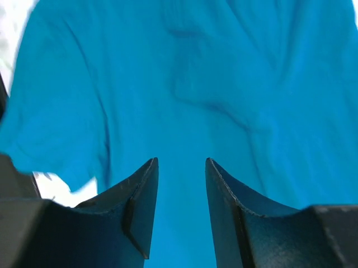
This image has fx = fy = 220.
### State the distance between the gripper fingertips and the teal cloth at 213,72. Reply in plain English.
From the fingertips, the distance to the teal cloth at 213,72 comes to 117 mm.

